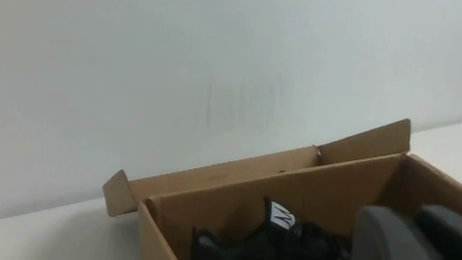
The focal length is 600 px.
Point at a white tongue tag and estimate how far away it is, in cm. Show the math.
Location: (281, 215)
Edges: (270, 210), (294, 222)
Size in pixels = √((294 − 270)² + (222 − 210)²) = 27 px
Actual size ≈ 2.7 cm
Depth = focal length × actual size ÷ size in pixels = 600 × 2.7 ÷ 27 = 60.0 cm
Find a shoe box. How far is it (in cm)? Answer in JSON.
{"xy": [323, 184], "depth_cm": 65.0}
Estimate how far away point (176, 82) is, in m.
0.838
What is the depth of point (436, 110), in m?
1.041
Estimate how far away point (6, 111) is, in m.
0.768
